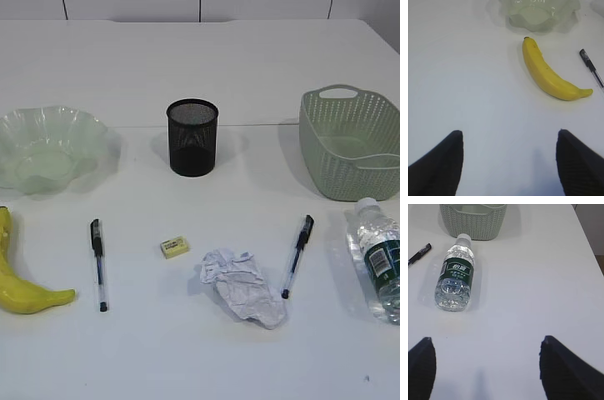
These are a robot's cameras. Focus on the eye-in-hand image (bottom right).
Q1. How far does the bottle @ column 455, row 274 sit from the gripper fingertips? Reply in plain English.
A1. The fingertips are 265 millimetres from the bottle @ column 455, row 274.

